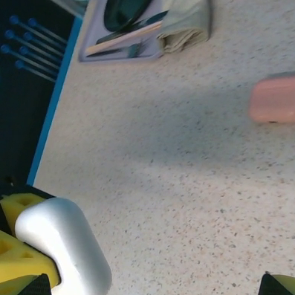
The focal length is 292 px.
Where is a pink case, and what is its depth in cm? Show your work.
Position in the image: (282, 98)
Endpoints: (281, 77), (281, 122)
Apparent size = 122 - 77 = 45 px
Real size ≈ 4.3 cm
Depth = focal length × real size / apparent size = 292 × 4.3 / 45 = 27.9 cm
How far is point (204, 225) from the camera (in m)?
0.32
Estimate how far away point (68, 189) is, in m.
0.56
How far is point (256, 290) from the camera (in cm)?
26.3
